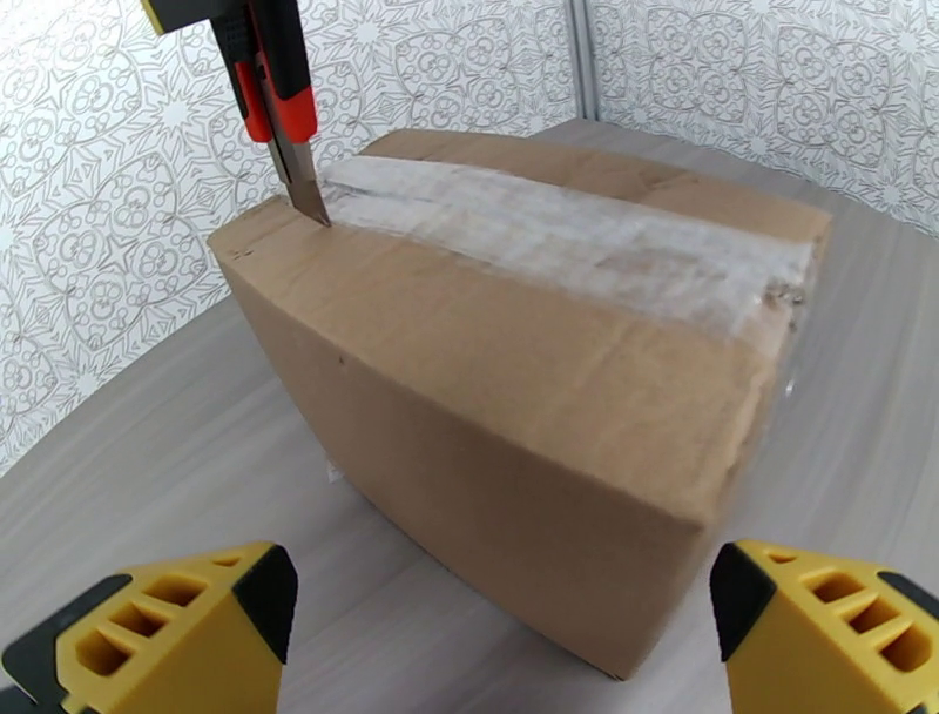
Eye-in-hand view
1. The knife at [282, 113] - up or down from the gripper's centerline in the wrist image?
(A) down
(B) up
B
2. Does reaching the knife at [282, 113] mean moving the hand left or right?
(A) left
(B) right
A
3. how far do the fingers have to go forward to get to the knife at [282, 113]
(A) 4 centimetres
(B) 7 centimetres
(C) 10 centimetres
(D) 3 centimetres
C
